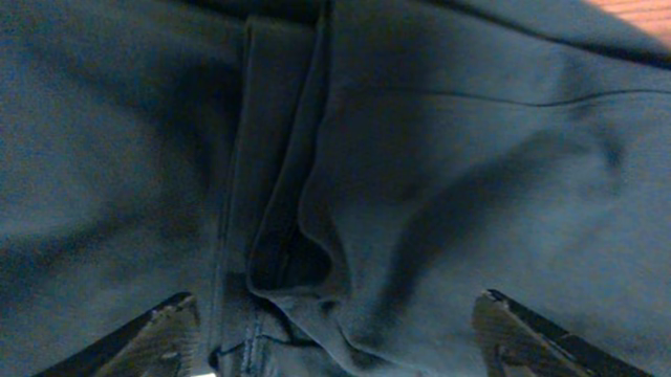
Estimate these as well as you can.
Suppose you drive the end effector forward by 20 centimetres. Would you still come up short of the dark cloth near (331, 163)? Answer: No.
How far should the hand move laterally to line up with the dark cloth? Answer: 0.2 centimetres left.
